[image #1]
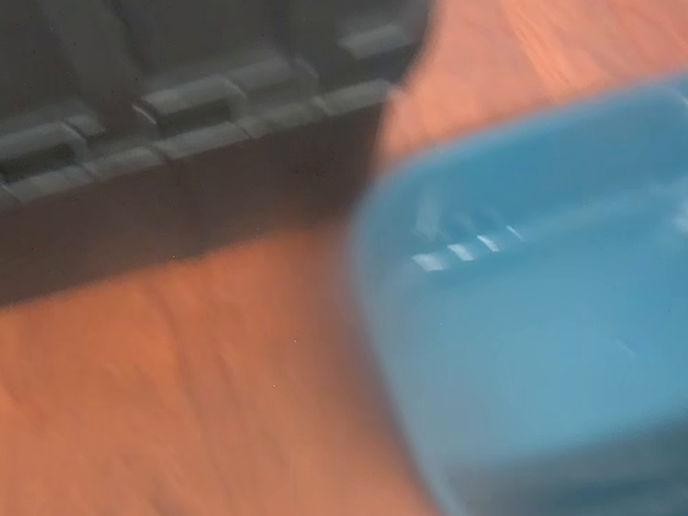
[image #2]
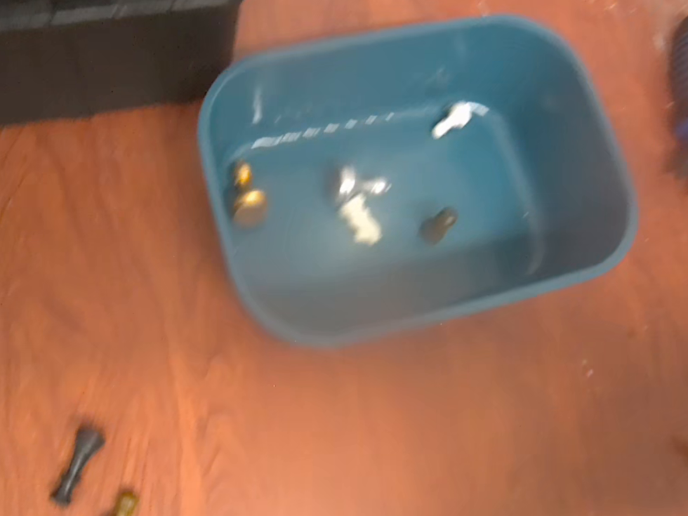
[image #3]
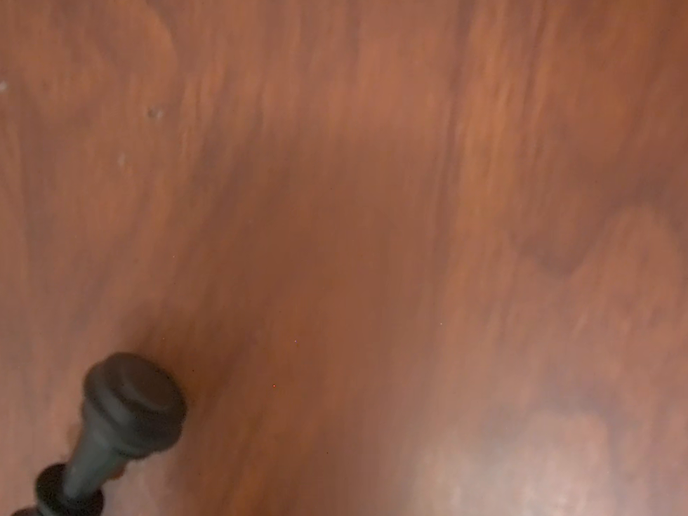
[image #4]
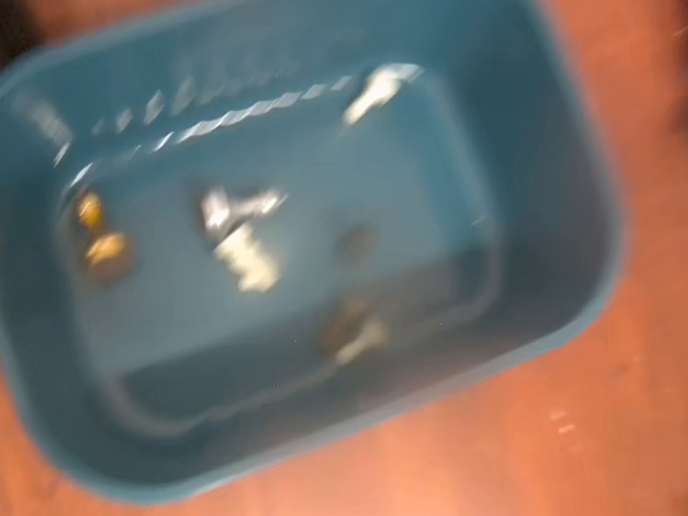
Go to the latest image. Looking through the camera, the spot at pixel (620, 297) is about 0.283 m away.
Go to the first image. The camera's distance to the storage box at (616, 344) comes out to 0.242 m.
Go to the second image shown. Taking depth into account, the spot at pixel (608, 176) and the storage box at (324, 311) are 0.189 m apart.
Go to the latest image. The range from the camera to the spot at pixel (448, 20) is 0.252 m.
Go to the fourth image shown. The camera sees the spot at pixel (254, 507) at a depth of 0.223 m.
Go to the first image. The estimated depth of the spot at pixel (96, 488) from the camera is 0.201 m.
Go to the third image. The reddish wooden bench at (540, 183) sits 0.086 m from the camera.
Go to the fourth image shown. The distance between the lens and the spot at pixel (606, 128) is 0.299 m.
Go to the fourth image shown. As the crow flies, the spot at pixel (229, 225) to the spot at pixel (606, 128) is 0.215 m.
